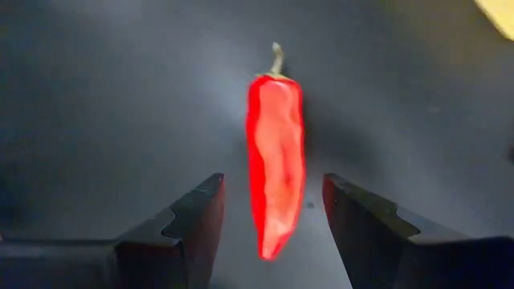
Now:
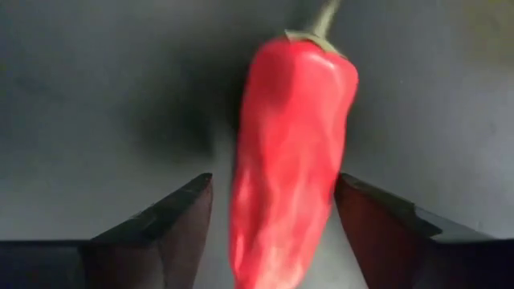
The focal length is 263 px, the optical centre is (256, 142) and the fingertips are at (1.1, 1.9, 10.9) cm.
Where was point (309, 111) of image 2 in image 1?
[273, 111]
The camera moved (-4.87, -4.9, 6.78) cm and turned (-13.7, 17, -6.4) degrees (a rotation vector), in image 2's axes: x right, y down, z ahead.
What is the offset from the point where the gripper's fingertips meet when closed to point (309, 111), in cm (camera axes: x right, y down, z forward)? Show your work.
Same point in image 1: (273, 111)
Lens distortion: small
With the camera's turn undone = (273, 111) rotated by (13.7, -17, 6.4) degrees = (200, 40)
Disparity in x = 200 - 309 = -109 px
Pixels from centre = 200 - 256 = -56 px
Depth = (focal length * move right - pixels from centre * move ahead) / disparity = (263 * (-4.87) - (-56) * 6.78) / (-109) = (-1280.81 - (-379.68)) / (-109) = -901.13 / (-109) = 8.3 cm
Right of the camera = (x - centre x) * depth / focal length = (309 - 256) * 8.3 / 263 = 1.7 cm
Down from the camera = (y - centre y) * depth / focal length = (111 - 142) * 8.3 / 263 = -1.0 cm
Offset = (right, down, depth) - fingertips = (1.7, -1.0, 8.3) - (1.1, 1.9, 10.9) = (0.6, -2.9, -2.6) cm
Would the fingertips close on that exact spot? no
